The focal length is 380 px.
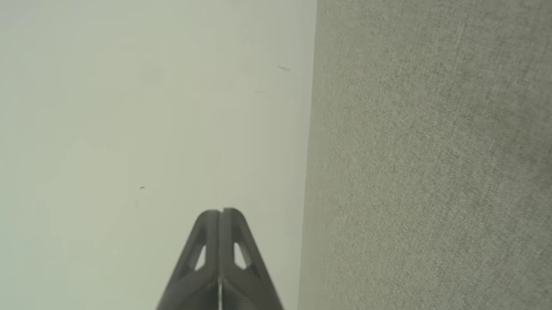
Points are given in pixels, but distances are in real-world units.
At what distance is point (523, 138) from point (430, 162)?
0.06 meters

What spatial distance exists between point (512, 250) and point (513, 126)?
4.6 centimetres

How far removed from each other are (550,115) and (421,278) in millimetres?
104

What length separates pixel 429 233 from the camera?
198 millimetres

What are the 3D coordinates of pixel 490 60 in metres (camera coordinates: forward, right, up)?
(0.162, 0.082, 0.036)

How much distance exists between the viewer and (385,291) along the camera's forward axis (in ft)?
0.79

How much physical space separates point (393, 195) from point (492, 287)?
0.285 ft

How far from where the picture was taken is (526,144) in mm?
143

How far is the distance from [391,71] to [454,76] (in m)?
0.07

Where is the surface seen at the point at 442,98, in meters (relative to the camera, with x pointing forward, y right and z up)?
(0.191, 0.077, 0.025)

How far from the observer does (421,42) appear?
0.21m

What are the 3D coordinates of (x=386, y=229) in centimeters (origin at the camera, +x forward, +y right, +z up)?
(24.2, 6.9, -4.7)

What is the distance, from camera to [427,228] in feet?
0.66

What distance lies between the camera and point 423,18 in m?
0.21

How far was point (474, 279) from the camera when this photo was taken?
16.4 cm

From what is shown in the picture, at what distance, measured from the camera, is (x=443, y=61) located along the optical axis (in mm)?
191

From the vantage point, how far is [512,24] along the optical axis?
0.15m

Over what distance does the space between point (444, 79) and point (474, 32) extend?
2.4 cm
